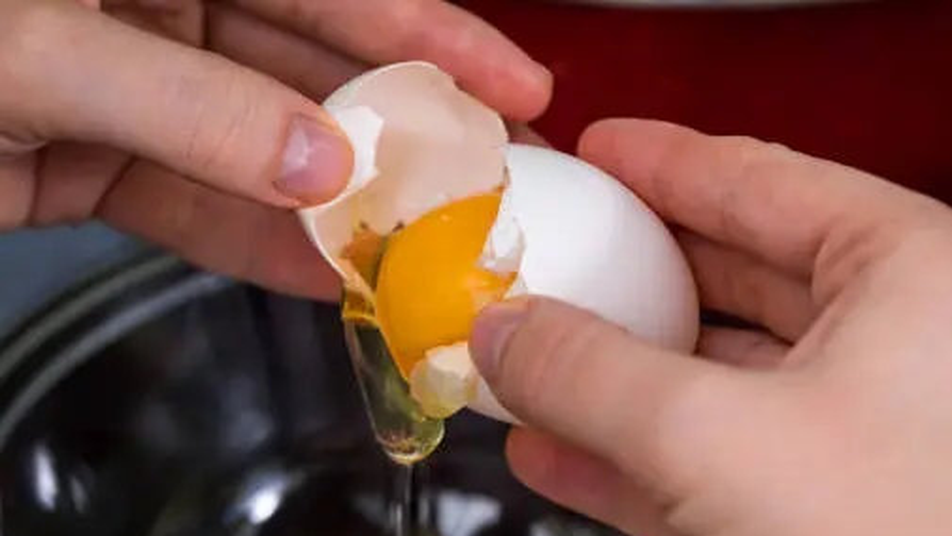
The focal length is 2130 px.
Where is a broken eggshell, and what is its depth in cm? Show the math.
Pixel: (530, 225)
Edges: (327, 108), (696, 331)
Span in the image = sqrt((696 - 327)**2 + (331 - 108)**2) = 431 px
Actual span ~ 7.0 cm
Distance = focal length * actual span / span in the image = 2130 * 7.0 / 431 = 34.6 cm
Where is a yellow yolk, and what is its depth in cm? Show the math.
Pixel: (436, 280)
Edges: (396, 365), (479, 195)
Span in the image = sqrt((479 - 396)**2 + (365 - 195)**2) = 189 px
Actual span ~ 3.0 cm
Distance = focal length * actual span / span in the image = 2130 * 3.0 / 189 = 33.8 cm
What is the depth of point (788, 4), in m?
0.398
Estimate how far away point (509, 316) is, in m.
0.314
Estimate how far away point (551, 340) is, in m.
0.305
